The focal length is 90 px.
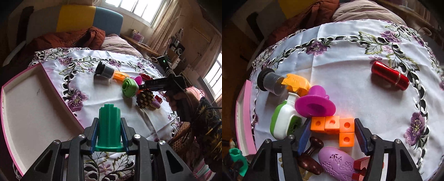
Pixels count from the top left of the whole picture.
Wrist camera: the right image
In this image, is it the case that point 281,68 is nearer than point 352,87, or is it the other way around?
point 352,87

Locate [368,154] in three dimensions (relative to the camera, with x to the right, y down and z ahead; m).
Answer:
(0.033, 0.052, 0.061)

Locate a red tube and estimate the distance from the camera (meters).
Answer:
(390, 76), 0.113 meters

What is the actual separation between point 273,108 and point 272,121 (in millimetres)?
88

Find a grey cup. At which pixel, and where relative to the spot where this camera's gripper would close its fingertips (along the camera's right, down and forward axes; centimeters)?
[269, 82], offset (-13.1, -6.7, 1.0)

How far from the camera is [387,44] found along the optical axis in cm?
14.8

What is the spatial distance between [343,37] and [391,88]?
171 mm

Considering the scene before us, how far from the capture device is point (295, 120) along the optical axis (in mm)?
115

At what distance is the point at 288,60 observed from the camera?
0.665 ft

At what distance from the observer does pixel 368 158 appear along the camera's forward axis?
80 millimetres

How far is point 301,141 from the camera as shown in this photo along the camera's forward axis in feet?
0.243

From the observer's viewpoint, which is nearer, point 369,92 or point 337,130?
point 337,130

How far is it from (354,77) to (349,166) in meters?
0.141

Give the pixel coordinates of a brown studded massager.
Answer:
(309, 158)

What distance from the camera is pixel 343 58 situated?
0.161 metres

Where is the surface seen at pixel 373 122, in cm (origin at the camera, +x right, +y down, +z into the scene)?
(6.3, 3.8, 11.6)

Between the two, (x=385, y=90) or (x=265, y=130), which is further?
(x=265, y=130)

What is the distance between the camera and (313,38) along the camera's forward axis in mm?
204

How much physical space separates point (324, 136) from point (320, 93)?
6.9 cm

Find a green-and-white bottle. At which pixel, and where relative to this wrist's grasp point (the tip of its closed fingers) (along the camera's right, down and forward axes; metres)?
(283, 121), offset (-0.067, -0.004, -0.031)

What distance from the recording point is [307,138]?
0.304 feet

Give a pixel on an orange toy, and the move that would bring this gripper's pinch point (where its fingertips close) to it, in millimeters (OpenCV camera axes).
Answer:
(296,83), offset (-62, -60, 8)
